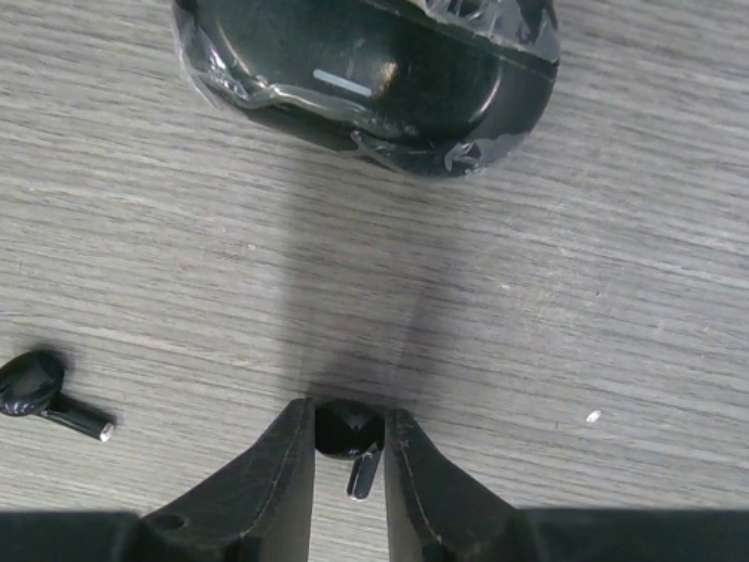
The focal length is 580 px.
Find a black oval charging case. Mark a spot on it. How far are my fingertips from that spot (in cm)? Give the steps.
Where the fingertips would meet: at (347, 423), depth ≈ 14.9 cm
Black oval charging case: at (427, 85), depth ≈ 9.4 cm
Forward = object depth − fingertip depth = 9.4 − 14.9 = -5.5 cm
Right of the fingertips ≈ 1.4 cm
Down from the fingertips ≈ -6.1 cm
Straight-line distance = √(forward² + right² + down²) = √((-5.5)² + 1.4² + (-6.1)²) = 8.3 cm
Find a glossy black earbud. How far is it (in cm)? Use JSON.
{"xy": [27, 382], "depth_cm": 14.5}
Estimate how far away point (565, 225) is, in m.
0.125
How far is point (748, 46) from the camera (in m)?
0.108
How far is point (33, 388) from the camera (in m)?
0.146
